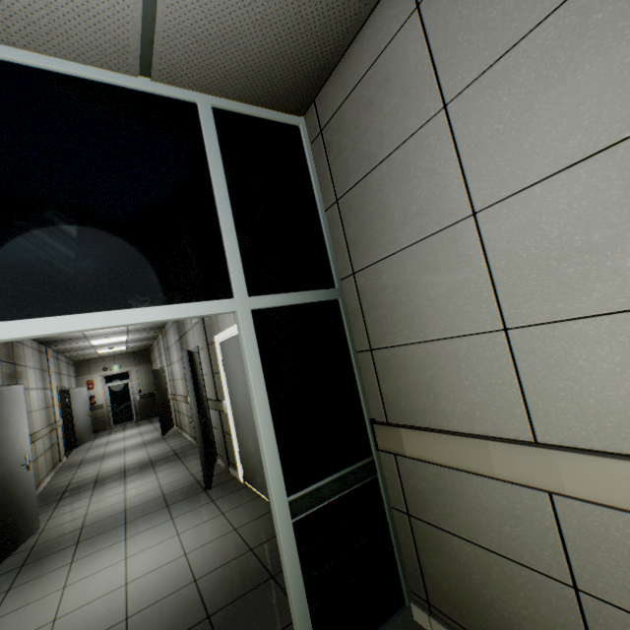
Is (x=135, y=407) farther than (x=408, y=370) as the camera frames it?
Yes

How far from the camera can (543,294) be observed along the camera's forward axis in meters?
1.13

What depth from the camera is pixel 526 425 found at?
123 centimetres

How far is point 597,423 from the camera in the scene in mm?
1046

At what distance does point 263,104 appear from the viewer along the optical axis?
2.02m

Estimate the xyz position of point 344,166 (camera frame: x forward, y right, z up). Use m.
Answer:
(1.93, 0.18, 0.91)

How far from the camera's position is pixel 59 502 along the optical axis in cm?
547

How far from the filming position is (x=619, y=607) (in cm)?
106

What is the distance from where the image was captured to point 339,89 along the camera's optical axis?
188 cm

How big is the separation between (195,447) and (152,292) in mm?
6952

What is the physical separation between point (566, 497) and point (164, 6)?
2.53 m

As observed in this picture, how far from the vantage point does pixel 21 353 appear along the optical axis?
259 inches

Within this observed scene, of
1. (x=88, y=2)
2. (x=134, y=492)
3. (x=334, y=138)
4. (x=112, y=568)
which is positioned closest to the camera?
(x=88, y=2)

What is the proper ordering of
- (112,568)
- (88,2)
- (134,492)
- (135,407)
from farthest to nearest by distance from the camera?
1. (135,407)
2. (134,492)
3. (112,568)
4. (88,2)

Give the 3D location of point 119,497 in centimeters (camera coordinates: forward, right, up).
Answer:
(507, -315, -294)

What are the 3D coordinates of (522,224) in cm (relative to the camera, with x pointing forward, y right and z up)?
(116, 76, 33)

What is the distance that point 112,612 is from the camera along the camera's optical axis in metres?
2.49

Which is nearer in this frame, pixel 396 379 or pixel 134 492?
pixel 396 379

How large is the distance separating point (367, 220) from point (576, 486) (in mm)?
1476

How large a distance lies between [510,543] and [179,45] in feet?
9.05

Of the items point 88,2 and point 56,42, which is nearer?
point 88,2

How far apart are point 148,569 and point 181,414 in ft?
21.8

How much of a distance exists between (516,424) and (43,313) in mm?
1982
